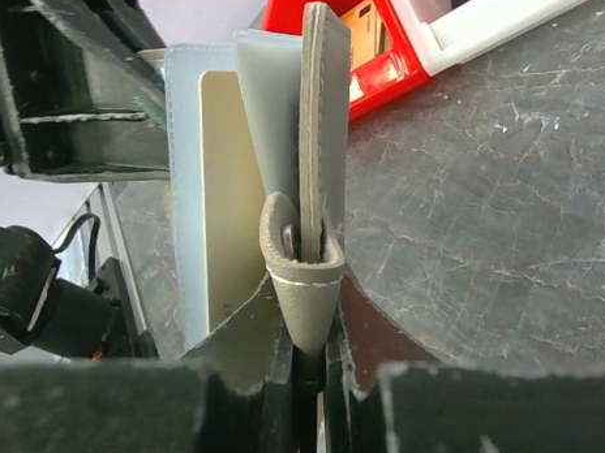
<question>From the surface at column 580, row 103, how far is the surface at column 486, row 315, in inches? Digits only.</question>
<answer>5</answer>
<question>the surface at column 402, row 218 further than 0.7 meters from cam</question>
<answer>No.</answer>
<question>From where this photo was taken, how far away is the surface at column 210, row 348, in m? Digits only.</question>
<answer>0.09</answer>
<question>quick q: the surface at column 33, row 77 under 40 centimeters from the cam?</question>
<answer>Yes.</answer>
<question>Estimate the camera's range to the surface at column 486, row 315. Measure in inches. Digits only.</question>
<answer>11</answer>
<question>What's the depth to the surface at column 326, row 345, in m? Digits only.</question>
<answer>0.09</answer>
